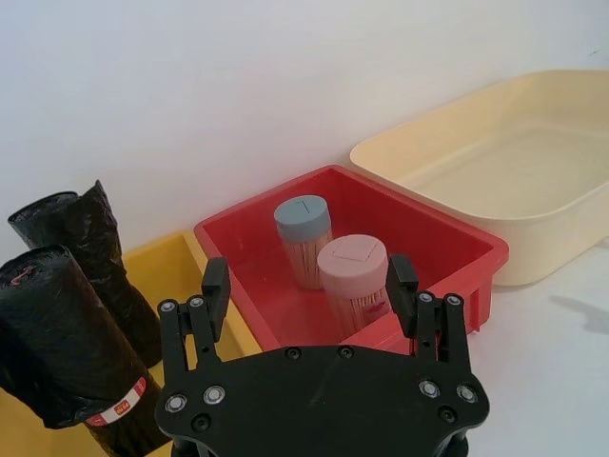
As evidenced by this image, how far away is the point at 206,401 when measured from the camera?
10.5cm

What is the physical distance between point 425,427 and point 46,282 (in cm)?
17.9

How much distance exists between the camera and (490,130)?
0.57m

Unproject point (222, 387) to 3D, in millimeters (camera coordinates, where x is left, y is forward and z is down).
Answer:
(24, 109, 46)

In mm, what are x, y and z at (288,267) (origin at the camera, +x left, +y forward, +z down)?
(17, 424, 42)

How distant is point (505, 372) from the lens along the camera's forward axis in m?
0.28

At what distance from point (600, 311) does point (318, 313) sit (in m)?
0.24

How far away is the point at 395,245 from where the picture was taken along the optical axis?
0.39 metres

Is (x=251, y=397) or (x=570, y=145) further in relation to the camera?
(x=570, y=145)

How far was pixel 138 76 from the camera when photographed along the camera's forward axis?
34.9cm

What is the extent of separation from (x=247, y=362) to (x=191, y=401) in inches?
0.77

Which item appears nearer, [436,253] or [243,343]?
[243,343]

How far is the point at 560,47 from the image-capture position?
25.31 inches

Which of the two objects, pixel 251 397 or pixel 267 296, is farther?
pixel 267 296

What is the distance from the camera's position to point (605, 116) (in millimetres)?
499

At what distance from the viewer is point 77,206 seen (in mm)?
262

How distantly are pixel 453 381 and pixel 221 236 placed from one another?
0.34 meters
